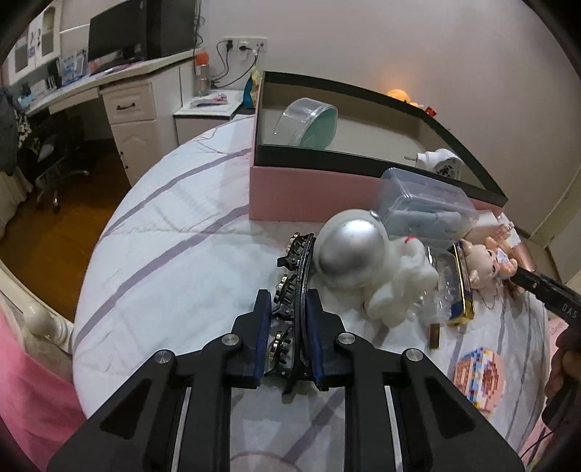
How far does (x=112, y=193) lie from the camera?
1061mm

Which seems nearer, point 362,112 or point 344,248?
point 344,248

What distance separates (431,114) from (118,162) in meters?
2.146

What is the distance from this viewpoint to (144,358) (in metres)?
0.088

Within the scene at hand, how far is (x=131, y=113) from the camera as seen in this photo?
68.7cm

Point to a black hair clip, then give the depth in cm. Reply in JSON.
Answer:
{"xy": [296, 279], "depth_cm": 11.5}

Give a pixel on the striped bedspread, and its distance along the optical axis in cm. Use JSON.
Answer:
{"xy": [174, 254], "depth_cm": 12.9}

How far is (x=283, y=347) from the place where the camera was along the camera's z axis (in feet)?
0.315

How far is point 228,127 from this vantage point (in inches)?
9.34

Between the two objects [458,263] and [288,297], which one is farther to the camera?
[458,263]

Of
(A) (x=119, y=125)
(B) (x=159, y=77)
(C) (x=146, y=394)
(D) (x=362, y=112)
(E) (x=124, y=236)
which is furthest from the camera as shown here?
(A) (x=119, y=125)

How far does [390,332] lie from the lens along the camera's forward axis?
118 mm

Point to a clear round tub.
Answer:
(309, 121)

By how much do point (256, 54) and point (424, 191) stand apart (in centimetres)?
125.9

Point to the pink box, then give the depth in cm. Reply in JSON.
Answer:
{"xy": [309, 196], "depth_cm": 14.4}

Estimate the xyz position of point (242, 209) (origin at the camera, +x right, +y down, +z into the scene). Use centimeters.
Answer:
(-3.1, -2.2, 16.0)

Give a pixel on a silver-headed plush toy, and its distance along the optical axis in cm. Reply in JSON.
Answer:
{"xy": [359, 261], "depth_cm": 10.5}

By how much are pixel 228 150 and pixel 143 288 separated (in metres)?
0.153

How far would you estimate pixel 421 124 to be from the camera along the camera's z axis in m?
0.300

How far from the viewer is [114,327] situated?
0.093m

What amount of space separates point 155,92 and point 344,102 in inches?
32.42

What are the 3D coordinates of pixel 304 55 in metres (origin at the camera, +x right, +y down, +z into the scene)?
(0.105, -0.980, 0.892)
